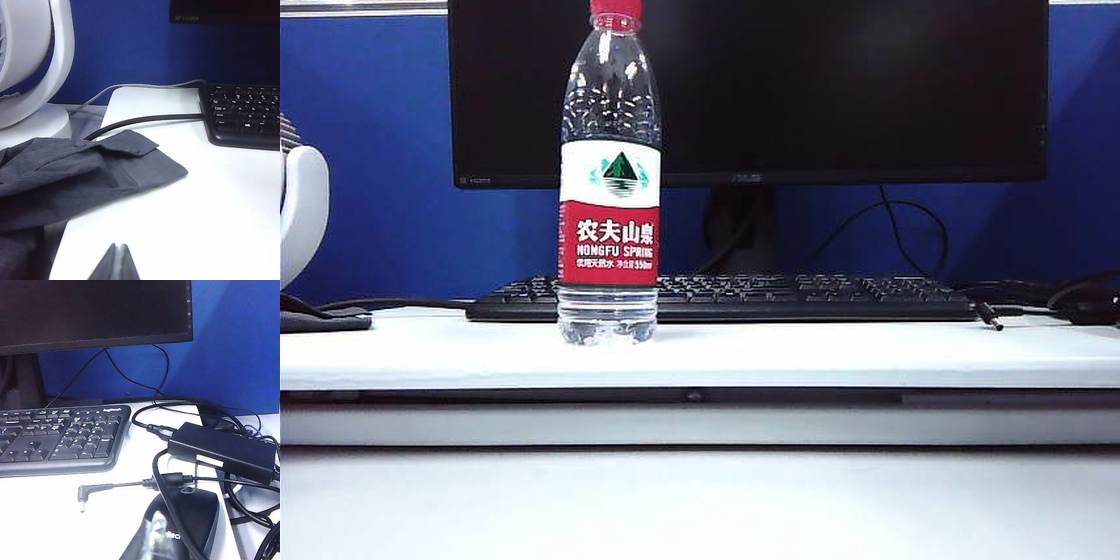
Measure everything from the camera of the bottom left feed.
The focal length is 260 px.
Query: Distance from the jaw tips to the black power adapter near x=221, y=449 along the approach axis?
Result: The black power adapter near x=221, y=449 is 19.7 cm ahead.
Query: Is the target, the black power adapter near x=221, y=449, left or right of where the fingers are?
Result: Looks like right.
